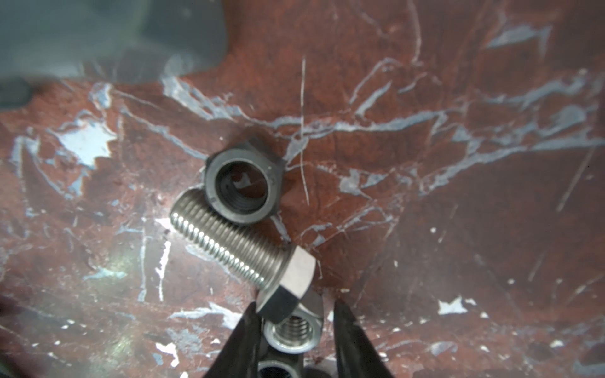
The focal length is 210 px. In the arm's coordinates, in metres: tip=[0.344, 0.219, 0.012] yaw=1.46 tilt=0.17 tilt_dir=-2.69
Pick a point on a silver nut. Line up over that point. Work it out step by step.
Silver nut: pixel (309, 340)
Going straight down, the gripper lands at: (292, 312)
Gap right in the image ~ 0.008 m
Gap up in the image ~ -0.004 m
Image right, in the arm's axes = (cos(yaw), sin(yaw)) = (cos(1.46), sin(1.46)) = (0.111, 0.994)
Image up, in the arm's axes = (-sin(yaw), cos(yaw)) = (-0.994, 0.111)
Move = gap right * image right + gap up * image up = 0.008 * (0.111, 0.994) + (-0.004) * (-0.994, 0.111) = (0.005, 0.008) m
Goal = tip + move = (0.344, 0.219) + (0.005, 0.008) = (0.349, 0.227) m
Distance to move = sqrt(0.005**2 + 0.008**2) = 0.009 m
Lined up to begin with (within 0.02 m)? 0.009 < 0.02, so yes
